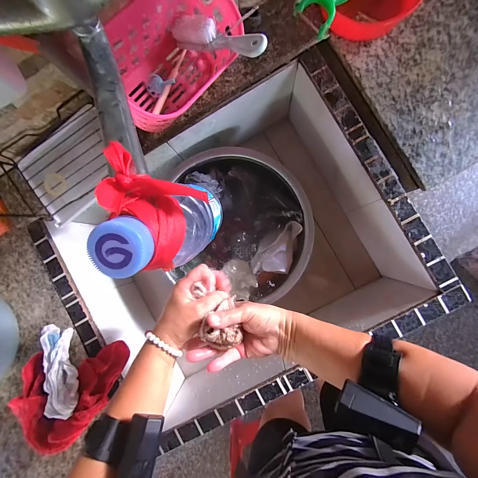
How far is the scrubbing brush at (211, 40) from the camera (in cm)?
34.5
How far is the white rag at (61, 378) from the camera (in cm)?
45.5
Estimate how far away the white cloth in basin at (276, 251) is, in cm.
52.8
